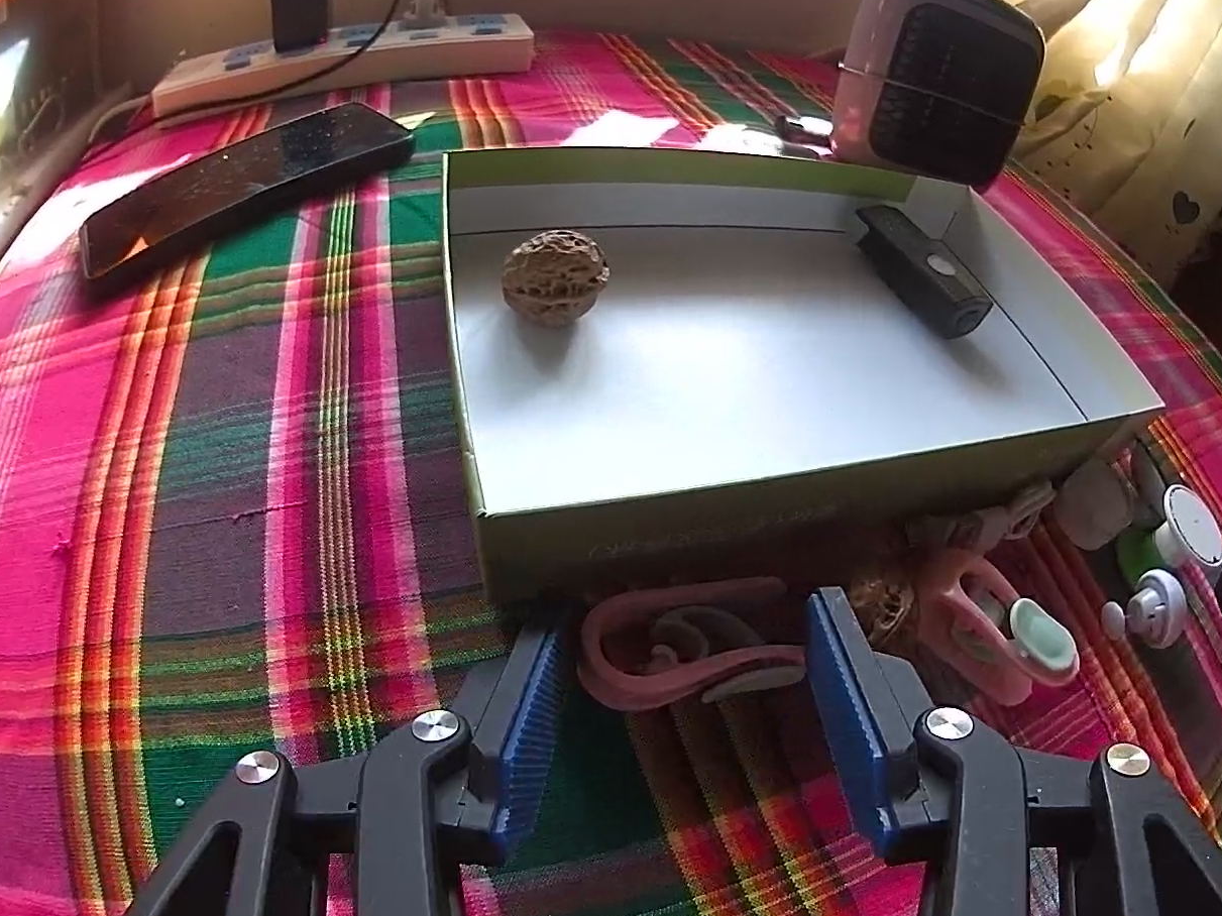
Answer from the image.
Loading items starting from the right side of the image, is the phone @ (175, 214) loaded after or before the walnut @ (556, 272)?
After
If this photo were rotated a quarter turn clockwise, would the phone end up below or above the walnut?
Above
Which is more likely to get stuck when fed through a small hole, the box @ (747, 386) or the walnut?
The box
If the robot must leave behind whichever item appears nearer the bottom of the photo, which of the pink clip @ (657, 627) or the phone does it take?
The phone
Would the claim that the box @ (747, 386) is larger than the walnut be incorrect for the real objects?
No
